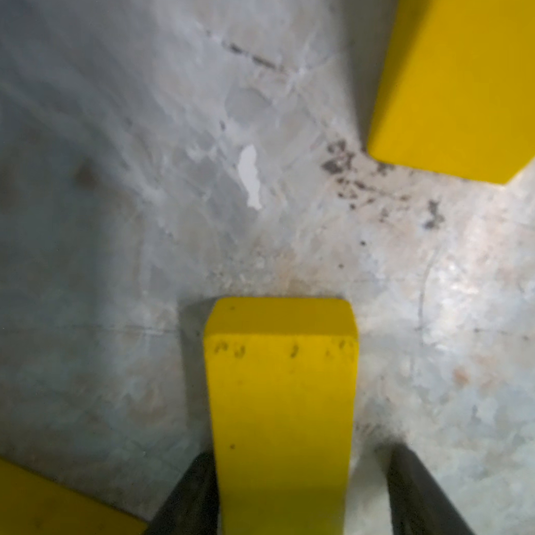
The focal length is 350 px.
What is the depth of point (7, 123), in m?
0.07
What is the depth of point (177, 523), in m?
0.07
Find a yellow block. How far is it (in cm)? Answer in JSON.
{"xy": [282, 347], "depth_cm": 6.5}
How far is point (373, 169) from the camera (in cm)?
6.9
